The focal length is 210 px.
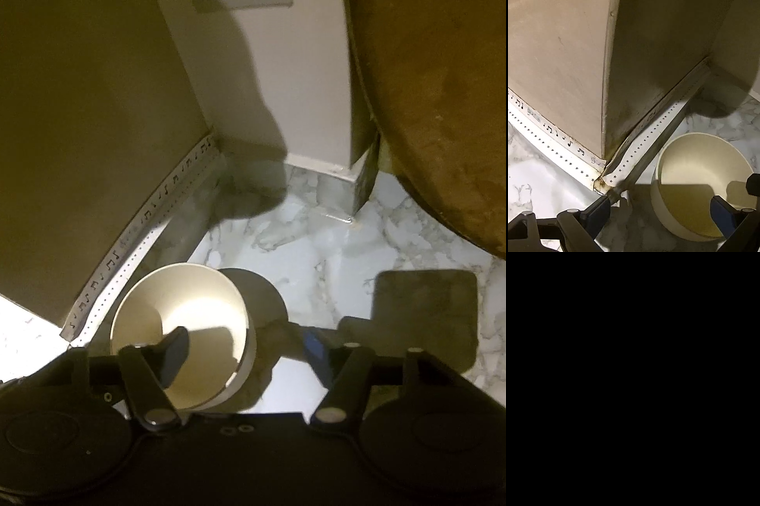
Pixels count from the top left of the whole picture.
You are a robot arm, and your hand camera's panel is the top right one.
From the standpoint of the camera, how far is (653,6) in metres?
0.09

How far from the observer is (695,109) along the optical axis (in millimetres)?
322

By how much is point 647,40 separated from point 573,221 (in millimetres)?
100

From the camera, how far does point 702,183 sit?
242 mm

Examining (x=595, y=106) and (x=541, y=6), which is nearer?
(x=541, y=6)

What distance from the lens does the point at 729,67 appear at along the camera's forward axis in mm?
292

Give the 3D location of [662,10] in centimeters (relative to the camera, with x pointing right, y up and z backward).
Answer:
(1.3, 6.3, -10.2)

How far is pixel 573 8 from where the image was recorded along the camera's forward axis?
8.1 centimetres

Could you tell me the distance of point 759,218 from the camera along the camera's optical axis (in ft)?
0.26

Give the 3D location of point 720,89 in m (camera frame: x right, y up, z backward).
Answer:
(0.137, 0.061, -0.314)

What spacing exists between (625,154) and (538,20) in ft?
0.44

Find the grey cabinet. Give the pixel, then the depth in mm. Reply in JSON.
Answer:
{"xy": [551, 47], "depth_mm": 108}

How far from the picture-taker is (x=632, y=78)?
0.12 m

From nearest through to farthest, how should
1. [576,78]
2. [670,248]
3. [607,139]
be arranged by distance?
[576,78]
[607,139]
[670,248]

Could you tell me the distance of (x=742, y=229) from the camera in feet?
0.23

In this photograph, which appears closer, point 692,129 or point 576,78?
point 576,78

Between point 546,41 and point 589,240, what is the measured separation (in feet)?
0.34

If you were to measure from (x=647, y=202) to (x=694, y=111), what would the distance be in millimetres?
166
